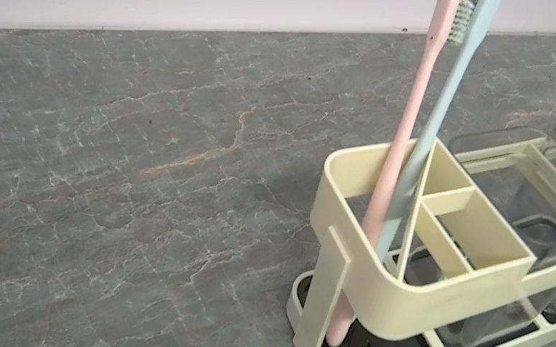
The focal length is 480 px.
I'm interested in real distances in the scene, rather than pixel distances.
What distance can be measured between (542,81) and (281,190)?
1.252 feet

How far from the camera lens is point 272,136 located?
41.3 cm

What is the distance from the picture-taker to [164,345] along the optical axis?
27.2 cm

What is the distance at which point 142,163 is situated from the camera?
367 millimetres

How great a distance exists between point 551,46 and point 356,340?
0.538 meters

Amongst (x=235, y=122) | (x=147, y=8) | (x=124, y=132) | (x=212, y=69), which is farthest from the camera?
(x=147, y=8)

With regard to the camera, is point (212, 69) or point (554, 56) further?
point (554, 56)

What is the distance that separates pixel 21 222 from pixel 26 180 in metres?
0.034

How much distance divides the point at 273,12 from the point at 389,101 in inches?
7.07

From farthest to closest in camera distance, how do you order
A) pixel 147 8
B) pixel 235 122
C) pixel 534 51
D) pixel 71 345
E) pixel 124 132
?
pixel 534 51, pixel 147 8, pixel 235 122, pixel 124 132, pixel 71 345

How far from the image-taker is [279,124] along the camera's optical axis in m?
0.425

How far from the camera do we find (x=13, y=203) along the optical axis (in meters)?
0.325

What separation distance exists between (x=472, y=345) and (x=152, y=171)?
0.244m

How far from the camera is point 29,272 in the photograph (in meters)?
0.292

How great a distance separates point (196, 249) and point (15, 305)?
106 millimetres

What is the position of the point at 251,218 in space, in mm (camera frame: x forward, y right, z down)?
(345, -18, 30)

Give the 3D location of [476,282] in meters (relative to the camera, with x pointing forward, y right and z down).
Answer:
(0.195, 0.082, 0.042)

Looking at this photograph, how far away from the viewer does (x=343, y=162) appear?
236 millimetres

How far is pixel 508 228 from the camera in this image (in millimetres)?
213

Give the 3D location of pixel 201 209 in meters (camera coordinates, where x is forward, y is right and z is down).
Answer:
(0.344, -0.053, 0.024)

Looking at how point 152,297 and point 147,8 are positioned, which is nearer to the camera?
point 152,297

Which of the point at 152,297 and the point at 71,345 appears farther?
the point at 152,297

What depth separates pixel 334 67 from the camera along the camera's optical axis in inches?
19.84
